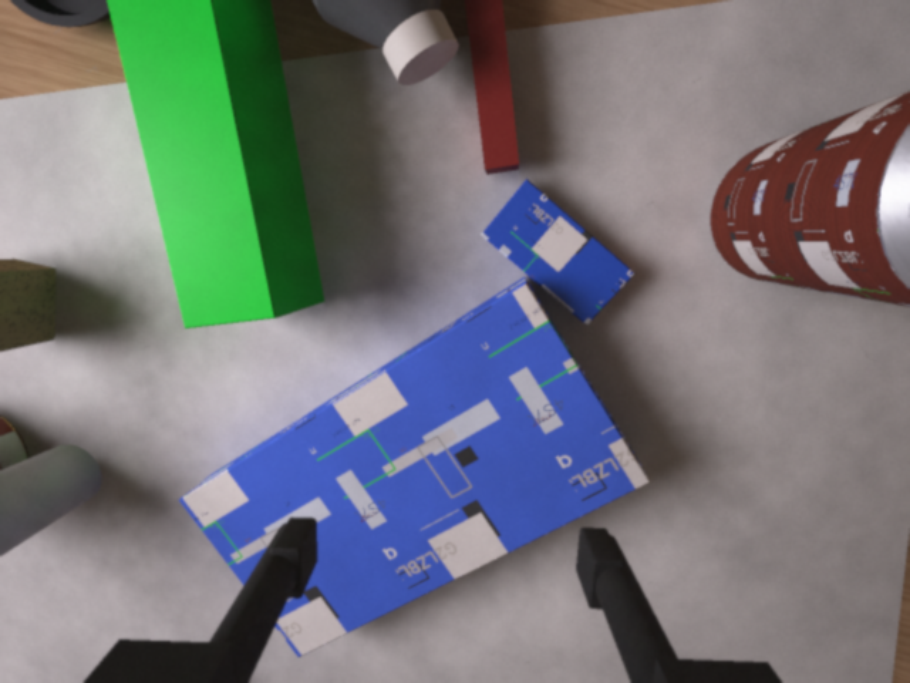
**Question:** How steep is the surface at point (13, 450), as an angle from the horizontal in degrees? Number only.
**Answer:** 90

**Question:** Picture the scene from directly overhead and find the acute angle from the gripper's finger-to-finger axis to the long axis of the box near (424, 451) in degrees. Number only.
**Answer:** 35

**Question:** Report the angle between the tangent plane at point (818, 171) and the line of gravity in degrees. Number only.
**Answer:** 0

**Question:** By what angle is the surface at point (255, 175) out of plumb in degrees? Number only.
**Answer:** 1

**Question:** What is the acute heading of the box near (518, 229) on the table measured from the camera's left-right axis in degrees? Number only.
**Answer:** 40

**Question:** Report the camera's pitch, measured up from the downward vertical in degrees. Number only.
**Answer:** 14

